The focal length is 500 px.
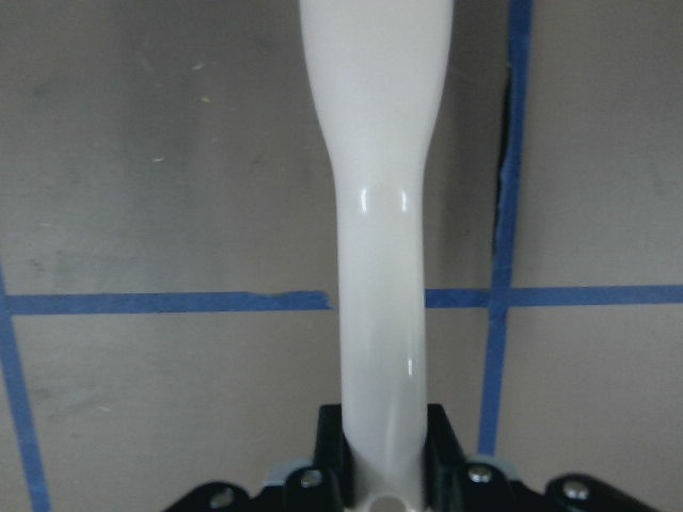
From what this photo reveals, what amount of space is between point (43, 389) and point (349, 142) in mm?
209

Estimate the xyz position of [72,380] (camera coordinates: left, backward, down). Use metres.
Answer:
(0.132, -0.240, 0.060)

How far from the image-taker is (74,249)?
0.729 feet

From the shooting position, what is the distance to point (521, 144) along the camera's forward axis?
0.214m

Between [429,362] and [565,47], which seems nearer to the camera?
[565,47]

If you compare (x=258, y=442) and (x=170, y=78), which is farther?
(x=258, y=442)

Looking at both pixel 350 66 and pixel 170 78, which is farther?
pixel 170 78

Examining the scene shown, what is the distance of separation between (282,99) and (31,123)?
10.5cm

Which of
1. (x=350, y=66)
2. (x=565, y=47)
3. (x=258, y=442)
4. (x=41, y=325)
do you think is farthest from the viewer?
(x=258, y=442)

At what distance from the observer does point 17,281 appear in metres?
0.225

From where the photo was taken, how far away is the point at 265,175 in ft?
0.712

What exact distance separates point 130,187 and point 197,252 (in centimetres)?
4.0

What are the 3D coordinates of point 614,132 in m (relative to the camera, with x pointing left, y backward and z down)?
(-0.118, -0.216, -0.055)

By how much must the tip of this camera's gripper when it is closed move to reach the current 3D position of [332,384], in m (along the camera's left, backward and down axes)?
(0.017, -0.088, 0.006)

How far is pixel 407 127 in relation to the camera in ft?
0.411

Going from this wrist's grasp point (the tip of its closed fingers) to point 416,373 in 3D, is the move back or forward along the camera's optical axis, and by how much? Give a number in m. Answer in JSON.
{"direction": "back", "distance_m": 0.029}

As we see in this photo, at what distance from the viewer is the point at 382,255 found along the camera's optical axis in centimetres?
12.9

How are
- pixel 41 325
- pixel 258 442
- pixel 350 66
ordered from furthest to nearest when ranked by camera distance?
pixel 258 442
pixel 41 325
pixel 350 66

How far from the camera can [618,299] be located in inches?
9.49

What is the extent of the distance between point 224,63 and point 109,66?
47mm

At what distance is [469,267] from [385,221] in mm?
115

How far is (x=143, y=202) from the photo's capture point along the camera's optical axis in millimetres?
218

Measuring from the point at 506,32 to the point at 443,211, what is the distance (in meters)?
0.077

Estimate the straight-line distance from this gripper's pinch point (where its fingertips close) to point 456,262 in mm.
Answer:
99

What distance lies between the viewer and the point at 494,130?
21.1 cm

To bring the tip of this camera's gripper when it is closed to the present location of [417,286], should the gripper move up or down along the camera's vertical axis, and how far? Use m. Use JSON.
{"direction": "up", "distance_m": 0.050}

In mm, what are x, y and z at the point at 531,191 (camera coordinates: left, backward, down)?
(-85, -221, -30)
